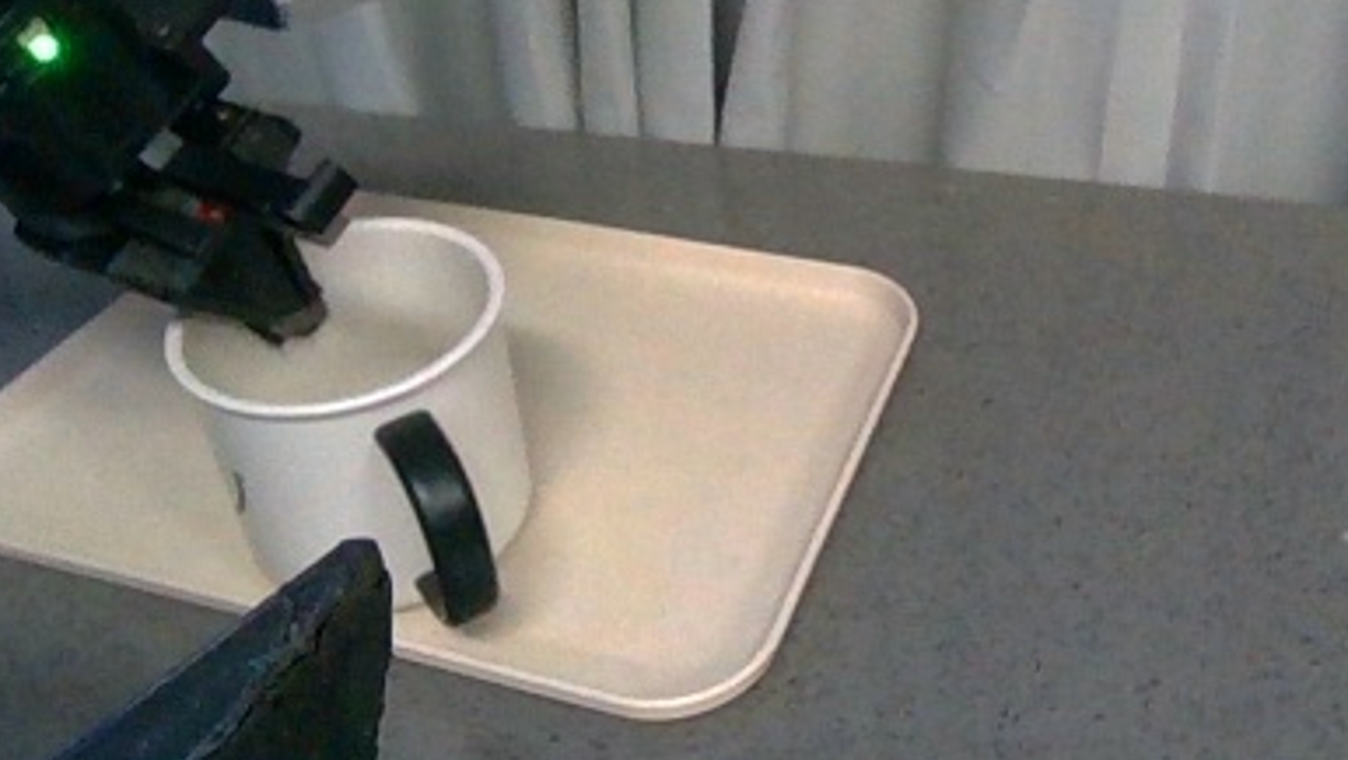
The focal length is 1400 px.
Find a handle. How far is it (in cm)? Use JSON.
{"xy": [460, 590], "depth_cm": 37.7}
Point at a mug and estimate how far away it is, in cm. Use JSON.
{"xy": [376, 425], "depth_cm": 38.2}
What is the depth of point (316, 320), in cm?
43.3
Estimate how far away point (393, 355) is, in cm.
46.1
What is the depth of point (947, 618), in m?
0.417
